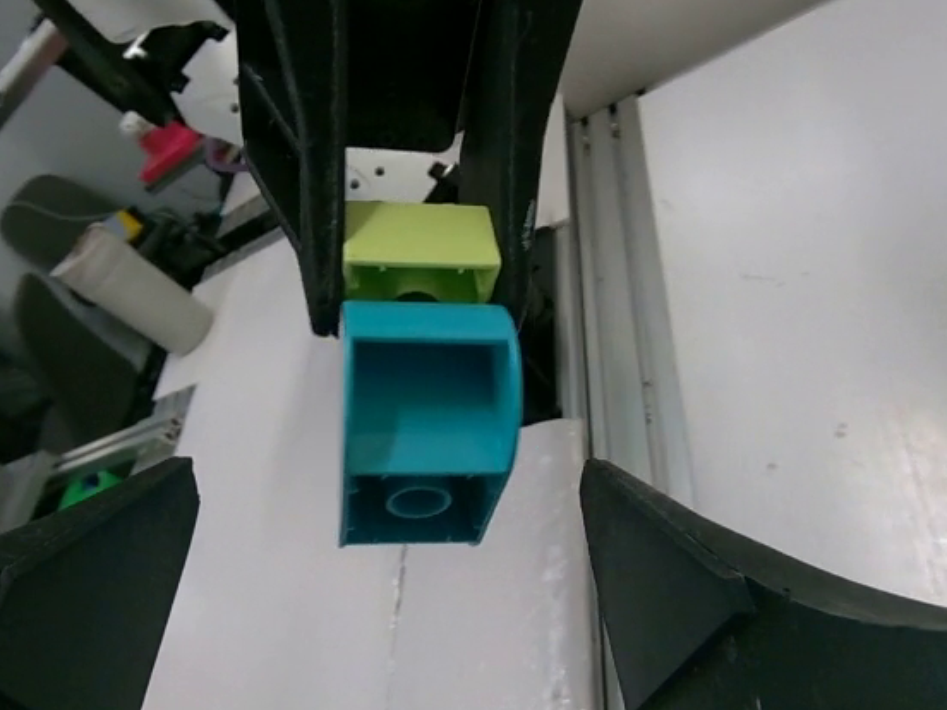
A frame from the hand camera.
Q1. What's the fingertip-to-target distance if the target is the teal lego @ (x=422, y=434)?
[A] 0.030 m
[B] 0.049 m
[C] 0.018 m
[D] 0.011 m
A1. A

